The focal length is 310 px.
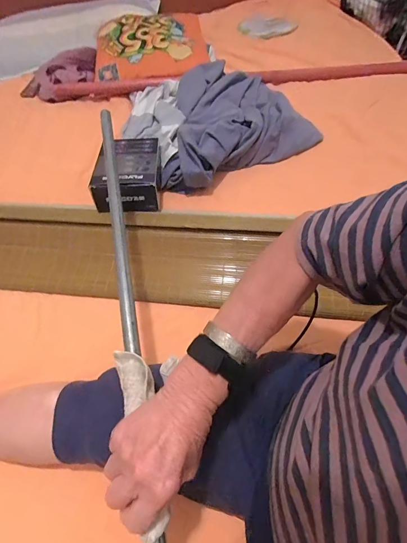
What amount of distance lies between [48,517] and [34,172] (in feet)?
2.31

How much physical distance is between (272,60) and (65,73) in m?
0.68

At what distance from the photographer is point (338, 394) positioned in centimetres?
26.4

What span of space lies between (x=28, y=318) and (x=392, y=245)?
59.7 cm

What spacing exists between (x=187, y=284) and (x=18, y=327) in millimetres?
322

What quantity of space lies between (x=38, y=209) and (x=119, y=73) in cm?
53.5

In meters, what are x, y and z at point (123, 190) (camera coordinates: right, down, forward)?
(-0.166, -0.170, 0.656)

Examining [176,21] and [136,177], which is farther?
[176,21]

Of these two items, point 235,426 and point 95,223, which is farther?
point 95,223

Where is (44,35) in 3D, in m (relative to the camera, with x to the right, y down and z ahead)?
(-0.584, -0.870, 1.156)

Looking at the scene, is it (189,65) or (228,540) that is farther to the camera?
(189,65)

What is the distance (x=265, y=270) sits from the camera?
1.086ft

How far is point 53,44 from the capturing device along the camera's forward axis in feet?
3.87

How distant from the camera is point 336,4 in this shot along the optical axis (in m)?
1.21

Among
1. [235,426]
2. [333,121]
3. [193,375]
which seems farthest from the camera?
[333,121]

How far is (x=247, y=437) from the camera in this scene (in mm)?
374

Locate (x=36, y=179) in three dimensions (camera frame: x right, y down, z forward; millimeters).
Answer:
(-376, -207, 709)

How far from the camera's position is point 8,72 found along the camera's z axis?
1.15 metres

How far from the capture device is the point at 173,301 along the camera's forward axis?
592mm

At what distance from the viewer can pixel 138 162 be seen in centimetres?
69.0

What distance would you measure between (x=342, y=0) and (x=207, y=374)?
148.0cm

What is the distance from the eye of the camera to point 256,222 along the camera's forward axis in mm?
641

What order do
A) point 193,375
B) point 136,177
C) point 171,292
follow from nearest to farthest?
point 193,375 < point 171,292 < point 136,177
